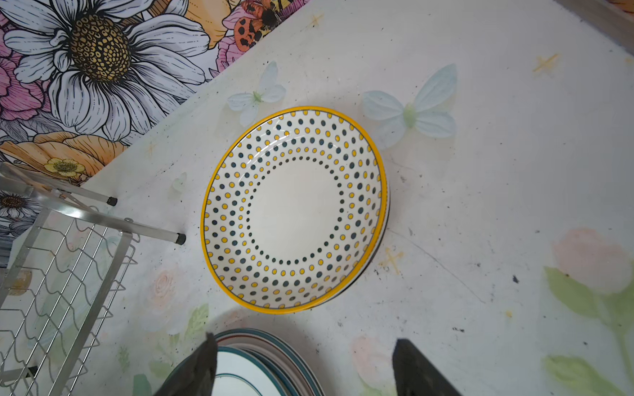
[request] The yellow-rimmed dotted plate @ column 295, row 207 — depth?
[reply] approx. 11.1 in
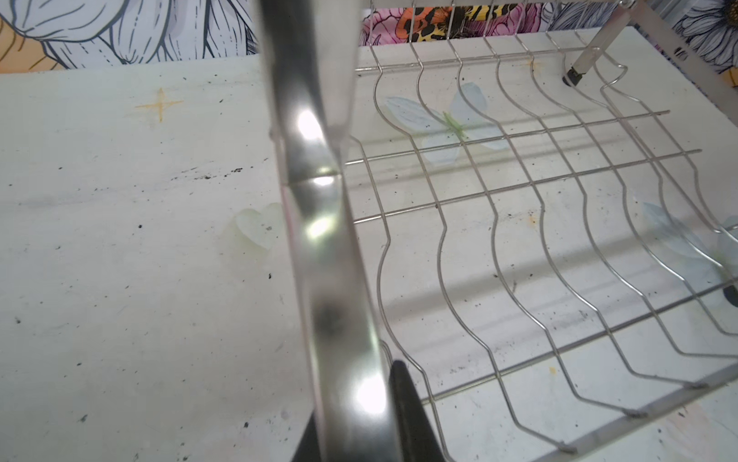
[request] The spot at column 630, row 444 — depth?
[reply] approx. 7.3 in
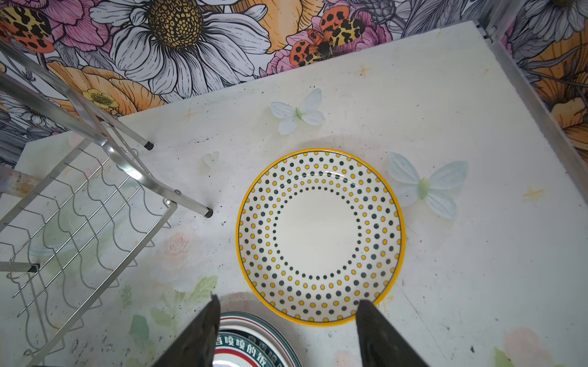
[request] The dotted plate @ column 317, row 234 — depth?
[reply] approx. 11.4 in
